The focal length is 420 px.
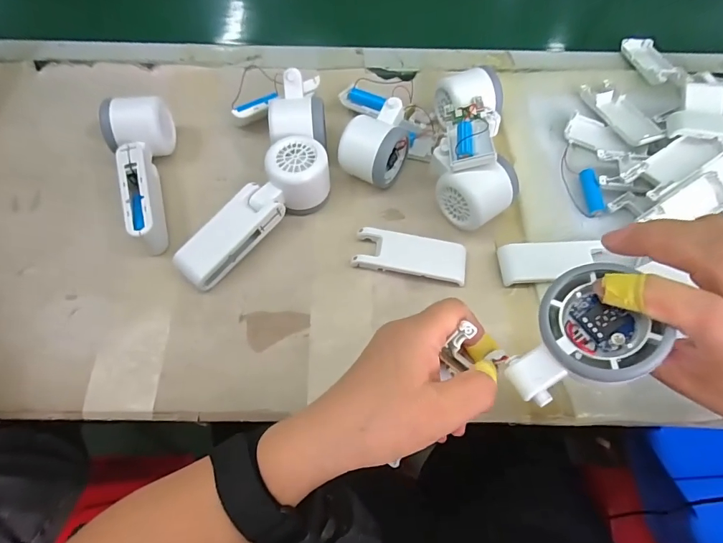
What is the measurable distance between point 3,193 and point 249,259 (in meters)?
0.25

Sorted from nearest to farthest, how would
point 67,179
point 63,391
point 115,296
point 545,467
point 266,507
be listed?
point 266,507
point 63,391
point 115,296
point 67,179
point 545,467

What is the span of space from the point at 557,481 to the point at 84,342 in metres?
0.57

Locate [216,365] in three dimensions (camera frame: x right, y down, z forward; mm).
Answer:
(-119, 78, 344)

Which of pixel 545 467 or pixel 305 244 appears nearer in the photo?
pixel 305 244

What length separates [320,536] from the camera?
0.724ft

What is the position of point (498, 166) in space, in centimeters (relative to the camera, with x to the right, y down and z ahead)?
(12.0, -9.2, 36.3)

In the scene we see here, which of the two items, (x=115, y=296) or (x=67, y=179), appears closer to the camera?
(x=115, y=296)

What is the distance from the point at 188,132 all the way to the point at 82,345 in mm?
240

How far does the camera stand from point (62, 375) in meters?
0.33

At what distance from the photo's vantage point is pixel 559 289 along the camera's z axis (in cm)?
22.1

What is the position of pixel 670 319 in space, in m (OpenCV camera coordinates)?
(0.139, 0.022, 0.187)

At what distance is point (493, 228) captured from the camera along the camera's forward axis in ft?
1.33

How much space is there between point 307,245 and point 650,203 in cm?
32.5

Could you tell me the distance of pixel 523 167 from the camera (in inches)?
17.05

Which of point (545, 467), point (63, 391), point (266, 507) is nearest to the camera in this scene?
point (266, 507)

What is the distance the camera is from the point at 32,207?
0.40m

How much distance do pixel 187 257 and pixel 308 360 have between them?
0.14 metres

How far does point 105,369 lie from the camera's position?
0.34 meters

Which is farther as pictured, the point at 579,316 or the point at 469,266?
the point at 469,266

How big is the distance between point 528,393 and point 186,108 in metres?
0.45

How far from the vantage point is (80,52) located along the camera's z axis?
0.48m

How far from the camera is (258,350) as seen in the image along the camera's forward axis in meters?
0.35
